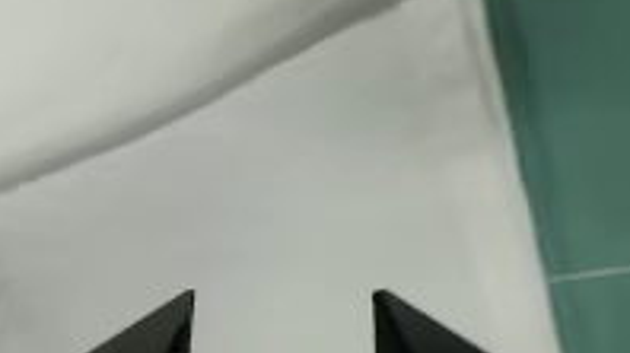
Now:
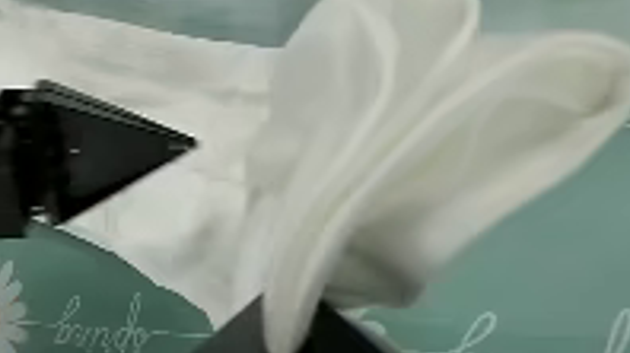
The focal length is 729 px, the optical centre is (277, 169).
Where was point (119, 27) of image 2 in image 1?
out of view
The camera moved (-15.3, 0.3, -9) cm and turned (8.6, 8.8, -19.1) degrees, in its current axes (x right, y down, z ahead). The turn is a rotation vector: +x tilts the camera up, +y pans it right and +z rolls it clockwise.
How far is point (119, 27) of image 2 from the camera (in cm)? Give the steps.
In image 1: out of view, so can't triangulate
Depth by eye ≈ 51.6 cm
